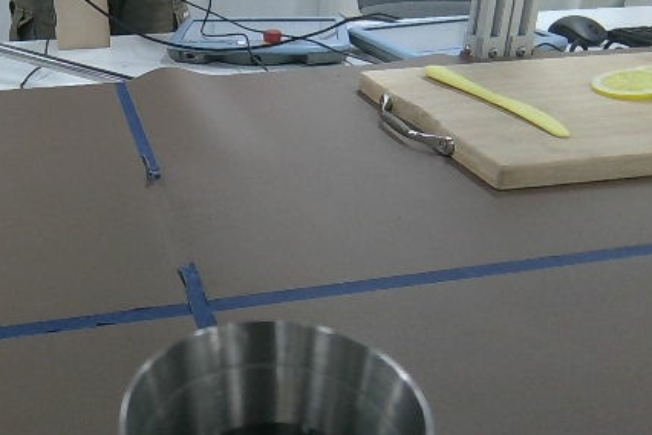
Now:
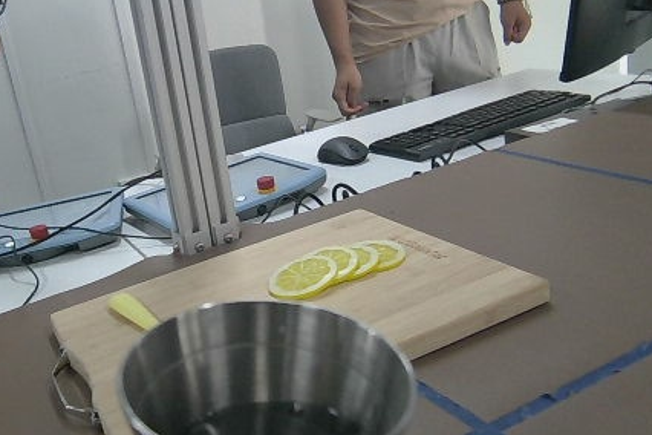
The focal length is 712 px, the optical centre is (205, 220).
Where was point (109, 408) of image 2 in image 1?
[466, 135]
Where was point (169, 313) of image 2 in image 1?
[490, 87]
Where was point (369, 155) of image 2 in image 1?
[605, 39]
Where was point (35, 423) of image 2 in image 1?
[375, 142]
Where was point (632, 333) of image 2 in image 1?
out of view
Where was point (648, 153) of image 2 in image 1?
out of view
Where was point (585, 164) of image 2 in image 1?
out of view
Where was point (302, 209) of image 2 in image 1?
hidden
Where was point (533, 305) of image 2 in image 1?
out of view
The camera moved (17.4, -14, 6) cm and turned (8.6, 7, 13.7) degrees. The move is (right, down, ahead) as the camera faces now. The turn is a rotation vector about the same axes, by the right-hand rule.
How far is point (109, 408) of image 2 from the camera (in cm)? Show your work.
Same point in image 1: (466, 135)
Lens distortion: small
With the camera's turn undone = (466, 135) rotated by (-8.6, -7, -13.7) degrees = (356, 196)
Shift in x = 356 - 109 = 247 px
Pixels from centre = 356 - 205 = 151 px
Depth = (focal length · move right - pixels from centre · move ahead) / shift = (712 · 17.4 - 151 · 6) / 247 = (12388.8 - 906) / 247 = 11482.8 / 247 = 46.5 cm
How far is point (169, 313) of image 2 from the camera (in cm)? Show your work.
Same point in image 1: (490, 87)
Lens distortion: small
With the camera's turn undone = (490, 87) rotated by (-8.6, -7, -13.7) degrees = (365, 148)
Shift in x = 365 - 169 = 196 px
Pixels from centre = 365 - 205 = 160 px
Depth = (focal length · move right - pixels from centre · move ahead) / shift = (712 · 17.4 - 160 · 6) / 196 = (12388.8 - 960) / 196 = 11428.8 / 196 = 58.3 cm
